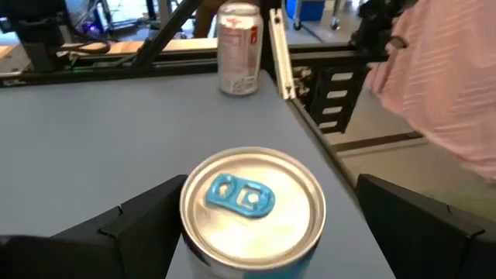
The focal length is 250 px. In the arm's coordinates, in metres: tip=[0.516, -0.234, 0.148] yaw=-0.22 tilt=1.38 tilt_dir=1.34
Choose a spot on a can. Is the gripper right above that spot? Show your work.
Can: at (252, 208)
Going straight down, the gripper lands at: (273, 185)
Offset right in the picture: about -0.010 m
Offset up in the picture: about -0.021 m
Picture right, in the arm's axes = (cos(yaw), sin(yaw)) = (cos(-0.22), sin(-0.22)) = (0.976, -0.218)
Picture up, in the arm's axes = (-sin(yaw), cos(yaw)) = (0.218, 0.976)
Move = offset right * picture right + offset up * picture up = -0.010 * (0.976, -0.218) + (-0.021) * (0.218, 0.976) = (-0.014, -0.018) m
Target = tip + move = (0.516, -0.234) + (-0.014, -0.018) = (0.502, -0.252) m
Distance to move = sqrt((-0.014)^2 + (-0.018)^2) = 0.023 m
Lined up (within 0.02 m)? 0.023 >= 0.02, so no
